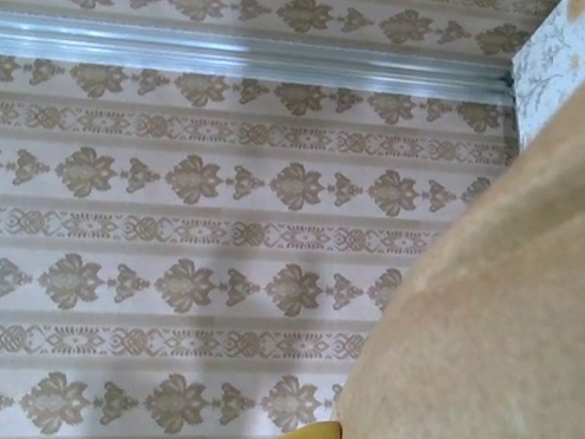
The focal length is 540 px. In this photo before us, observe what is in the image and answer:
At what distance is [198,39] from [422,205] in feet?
1.24

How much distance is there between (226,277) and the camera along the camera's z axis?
69.4 centimetres

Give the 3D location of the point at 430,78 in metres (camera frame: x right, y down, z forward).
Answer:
(0.202, -0.207, 0.785)

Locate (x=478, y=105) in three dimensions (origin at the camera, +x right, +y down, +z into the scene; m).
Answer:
(0.282, -0.172, 0.803)

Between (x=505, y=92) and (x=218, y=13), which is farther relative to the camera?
(x=505, y=92)

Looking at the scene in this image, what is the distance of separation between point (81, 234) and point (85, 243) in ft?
0.04

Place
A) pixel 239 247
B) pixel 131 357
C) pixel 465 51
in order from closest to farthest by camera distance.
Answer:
pixel 131 357, pixel 239 247, pixel 465 51

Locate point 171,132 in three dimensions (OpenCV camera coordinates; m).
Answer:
(-0.160, -0.116, 0.742)

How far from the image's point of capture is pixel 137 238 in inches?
27.46

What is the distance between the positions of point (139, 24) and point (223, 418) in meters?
0.52

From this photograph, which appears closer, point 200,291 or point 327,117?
point 200,291

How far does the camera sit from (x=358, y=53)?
2.517 ft

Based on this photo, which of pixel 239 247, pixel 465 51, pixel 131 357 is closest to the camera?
pixel 131 357

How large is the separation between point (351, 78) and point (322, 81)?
42 mm

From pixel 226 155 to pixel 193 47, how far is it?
0.15 metres

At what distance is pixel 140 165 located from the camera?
725 millimetres

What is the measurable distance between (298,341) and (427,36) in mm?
443

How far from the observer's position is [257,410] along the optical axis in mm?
649

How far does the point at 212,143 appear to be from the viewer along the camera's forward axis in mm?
743

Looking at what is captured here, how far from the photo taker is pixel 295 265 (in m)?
0.71

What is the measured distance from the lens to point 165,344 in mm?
663

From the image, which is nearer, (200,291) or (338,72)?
(200,291)

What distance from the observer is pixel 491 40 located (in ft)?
2.40
